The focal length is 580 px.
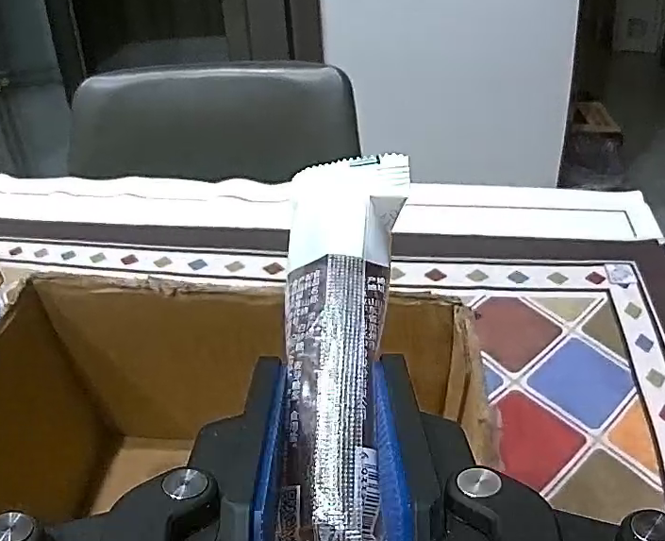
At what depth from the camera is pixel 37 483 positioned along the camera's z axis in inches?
11.09

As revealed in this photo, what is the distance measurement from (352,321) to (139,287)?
0.622 ft

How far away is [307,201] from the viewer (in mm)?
139

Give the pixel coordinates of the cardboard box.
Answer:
(226, 406)

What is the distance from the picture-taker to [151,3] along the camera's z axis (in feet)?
10.22

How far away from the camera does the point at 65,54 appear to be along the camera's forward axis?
1.45 m

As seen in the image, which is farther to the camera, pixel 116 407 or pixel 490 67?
pixel 490 67

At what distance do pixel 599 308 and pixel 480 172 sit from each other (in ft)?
3.37

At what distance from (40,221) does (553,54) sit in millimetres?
1120

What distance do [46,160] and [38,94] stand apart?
0.790ft

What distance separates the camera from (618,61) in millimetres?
2825

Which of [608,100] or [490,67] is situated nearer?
[490,67]

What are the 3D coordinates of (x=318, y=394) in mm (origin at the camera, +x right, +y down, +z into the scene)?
(-3, 24, 110)

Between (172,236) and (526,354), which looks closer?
(526,354)

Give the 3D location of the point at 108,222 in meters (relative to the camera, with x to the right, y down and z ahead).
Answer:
(-0.240, -0.049, 0.593)

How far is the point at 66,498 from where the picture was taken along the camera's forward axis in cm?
30.9

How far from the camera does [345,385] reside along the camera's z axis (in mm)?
110

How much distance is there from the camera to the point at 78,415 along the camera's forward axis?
1.087 feet
